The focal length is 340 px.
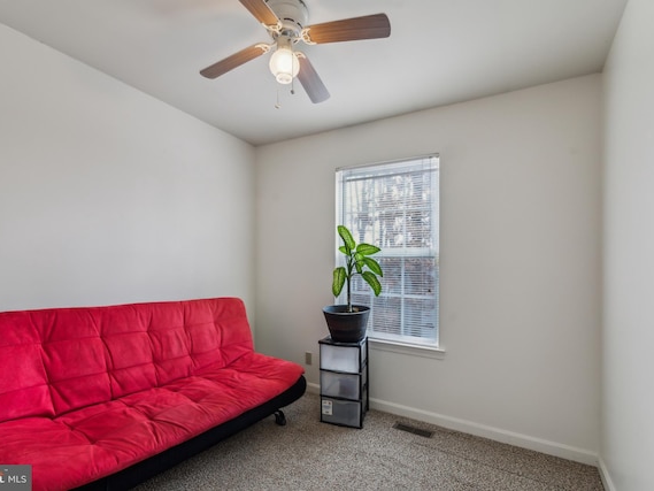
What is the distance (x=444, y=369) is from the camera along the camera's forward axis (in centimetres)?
259

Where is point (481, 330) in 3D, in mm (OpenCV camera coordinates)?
(1107, 614, 2465)

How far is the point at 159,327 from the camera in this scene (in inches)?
89.7

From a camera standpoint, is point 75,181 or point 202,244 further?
point 202,244

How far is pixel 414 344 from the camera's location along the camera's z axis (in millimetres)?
2708

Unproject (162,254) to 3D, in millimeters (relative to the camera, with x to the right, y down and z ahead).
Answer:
(-1296, 74, 2635)

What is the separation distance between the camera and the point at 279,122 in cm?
298

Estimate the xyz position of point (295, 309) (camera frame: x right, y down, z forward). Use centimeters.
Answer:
(-30, 63, 328)

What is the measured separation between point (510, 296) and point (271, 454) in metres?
1.91

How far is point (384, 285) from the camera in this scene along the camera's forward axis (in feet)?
9.42

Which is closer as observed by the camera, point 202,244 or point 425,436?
point 425,436

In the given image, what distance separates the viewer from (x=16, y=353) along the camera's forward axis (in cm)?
162

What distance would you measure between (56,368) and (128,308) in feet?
1.67

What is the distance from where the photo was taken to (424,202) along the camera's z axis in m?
2.72

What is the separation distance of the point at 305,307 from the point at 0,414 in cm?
216

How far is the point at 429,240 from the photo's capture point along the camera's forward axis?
270 cm

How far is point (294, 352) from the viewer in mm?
3272

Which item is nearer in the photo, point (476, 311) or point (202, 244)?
point (476, 311)

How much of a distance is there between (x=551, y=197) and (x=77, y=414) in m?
3.05

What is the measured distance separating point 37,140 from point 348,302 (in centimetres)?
227

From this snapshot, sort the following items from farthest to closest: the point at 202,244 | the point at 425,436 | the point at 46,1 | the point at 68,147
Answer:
the point at 202,244 → the point at 425,436 → the point at 68,147 → the point at 46,1

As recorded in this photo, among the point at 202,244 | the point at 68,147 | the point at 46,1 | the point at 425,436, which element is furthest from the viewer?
the point at 202,244

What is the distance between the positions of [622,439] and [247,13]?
2.77 metres
